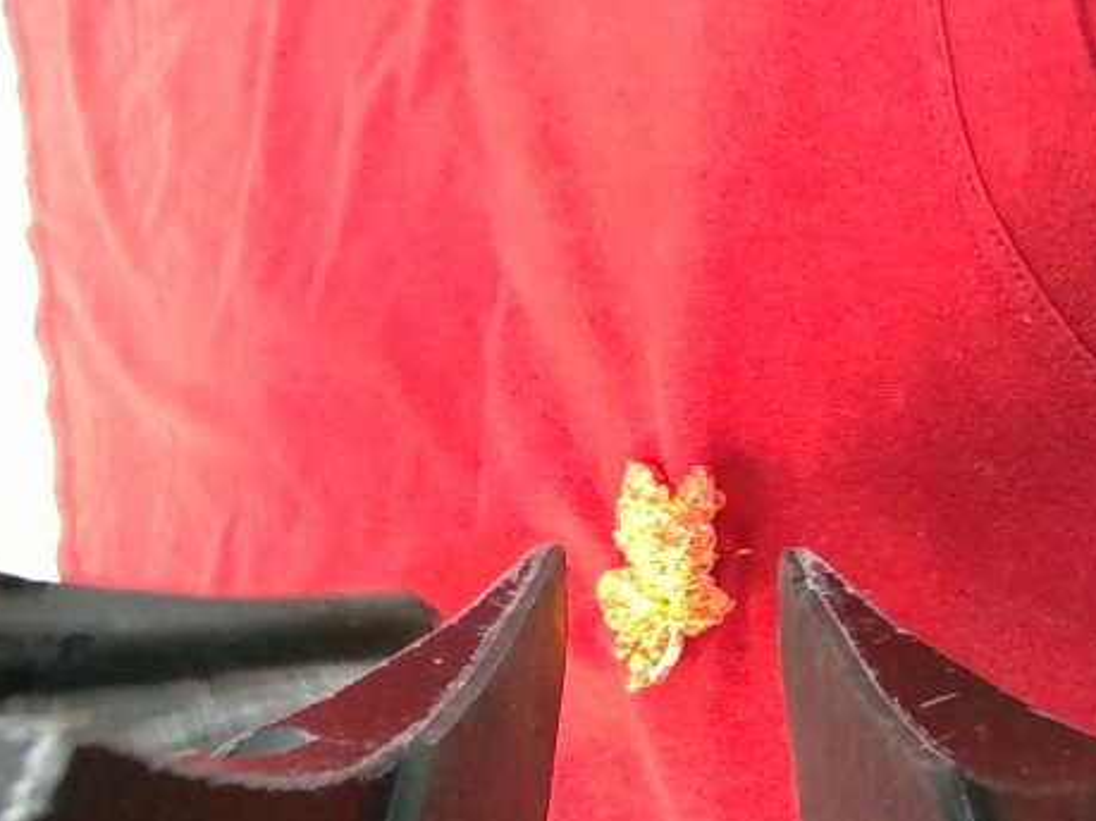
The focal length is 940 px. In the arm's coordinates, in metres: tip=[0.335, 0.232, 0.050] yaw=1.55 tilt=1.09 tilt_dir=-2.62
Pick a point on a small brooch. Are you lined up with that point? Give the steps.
Small brooch: pixel (660, 600)
Going straight down, the gripper lands at: (787, 550)
Error right in the picture: about -0.024 m
Error up in the picture: about -0.010 m
Picture right, in the arm's axes = (cos(yaw), sin(yaw)) = (cos(1.55), sin(1.55)) = (0.021, 1.000)
Picture up, in the arm's axes = (-sin(yaw), cos(yaw)) = (-1.000, 0.021)
Move = error right * picture right + error up * picture up = -0.024 * (0.021, 1.000) + (-0.010) * (-1.000, 0.021) = (0.009, -0.024) m
Goal = tip + move = (0.335, 0.232) + (0.009, -0.024) = (0.344, 0.208) m
Distance to move = sqrt(0.009^2 + (-0.024)^2) = 0.026 m
Lined up (within 0.02 m)? 0.026 >= 0.02, so no
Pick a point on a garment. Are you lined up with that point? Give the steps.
Garment: pixel (454, 199)
Going straight down, the gripper lands at: (787, 550)
Error right in the picture: about -0.102 m
Error up in the picture: about 0.081 m
Picture right, in the arm's axes = (cos(yaw), sin(yaw)) = (cos(1.55), sin(1.55)) = (0.021, 1.000)
Picture up, in the arm's axes = (-sin(yaw), cos(yaw)) = (-1.000, 0.021)
Move = error right * picture right + error up * picture up = -0.102 * (0.021, 1.000) + 0.081 * (-1.000, 0.021) = (-0.083, -0.100) m
Goal = tip + move = (0.335, 0.232) + (-0.083, -0.100) = (0.252, 0.132) m
Distance to move = sqrt((-0.083)^2 + (-0.100)^2) = 0.130 m
Lined up (within 0.02 m)? 0.130 >= 0.02, so no
